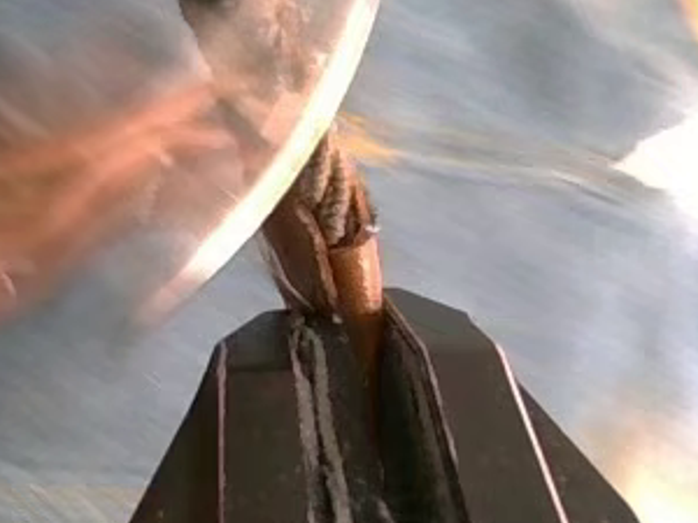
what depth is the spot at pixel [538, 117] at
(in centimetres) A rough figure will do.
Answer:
30 centimeters from the camera.
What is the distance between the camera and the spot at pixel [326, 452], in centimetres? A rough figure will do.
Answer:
Estimated at 7 centimeters.
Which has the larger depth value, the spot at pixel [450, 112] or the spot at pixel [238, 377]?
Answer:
The spot at pixel [450, 112] sits farther back.
